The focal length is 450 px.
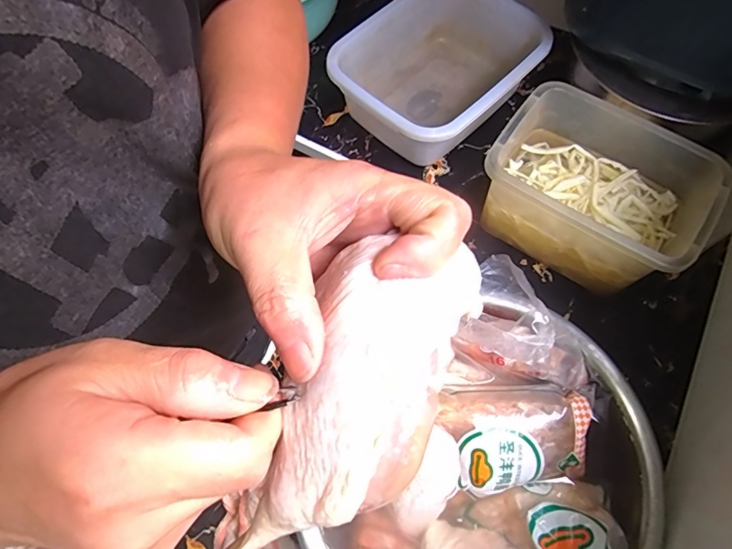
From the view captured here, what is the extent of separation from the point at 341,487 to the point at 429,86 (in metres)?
0.752

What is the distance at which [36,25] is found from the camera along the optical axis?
16.7cm

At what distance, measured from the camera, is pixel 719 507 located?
1.171ft

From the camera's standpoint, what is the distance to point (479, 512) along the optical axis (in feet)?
1.404

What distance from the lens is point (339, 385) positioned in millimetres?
152

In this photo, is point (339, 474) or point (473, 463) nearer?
point (339, 474)

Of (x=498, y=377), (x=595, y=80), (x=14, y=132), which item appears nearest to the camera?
(x=14, y=132)

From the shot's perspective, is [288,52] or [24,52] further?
[288,52]

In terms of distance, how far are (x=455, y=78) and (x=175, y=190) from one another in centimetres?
62.7

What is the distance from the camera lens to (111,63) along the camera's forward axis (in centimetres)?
19.3

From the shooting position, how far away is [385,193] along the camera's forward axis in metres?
0.176

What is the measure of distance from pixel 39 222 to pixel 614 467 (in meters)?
0.502

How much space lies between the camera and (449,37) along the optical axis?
2.495ft

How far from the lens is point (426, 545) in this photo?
418 millimetres

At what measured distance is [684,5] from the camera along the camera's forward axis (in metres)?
0.423

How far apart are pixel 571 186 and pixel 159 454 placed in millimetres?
580

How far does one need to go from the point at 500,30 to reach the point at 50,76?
2.302 ft

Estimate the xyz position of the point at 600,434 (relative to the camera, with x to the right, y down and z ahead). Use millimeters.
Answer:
(231, 158, 437)

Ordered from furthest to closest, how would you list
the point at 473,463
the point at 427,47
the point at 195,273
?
the point at 427,47, the point at 473,463, the point at 195,273

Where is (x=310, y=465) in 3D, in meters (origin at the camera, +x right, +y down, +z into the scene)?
(-0.019, 0.065, 0.151)

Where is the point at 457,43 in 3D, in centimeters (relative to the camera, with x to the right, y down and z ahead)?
(15.4, -39.0, 75.9)

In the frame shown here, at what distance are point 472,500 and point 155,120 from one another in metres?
0.420
